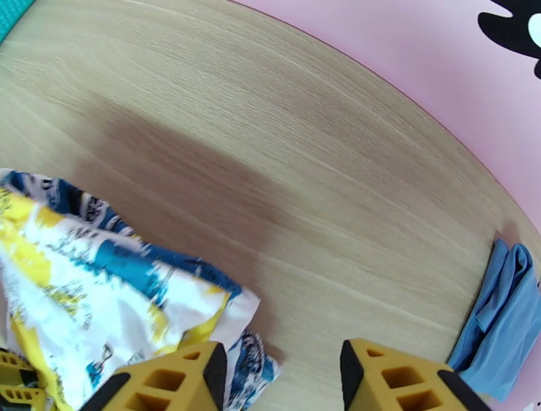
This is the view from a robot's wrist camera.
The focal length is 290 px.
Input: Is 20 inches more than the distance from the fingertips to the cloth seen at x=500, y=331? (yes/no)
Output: Yes
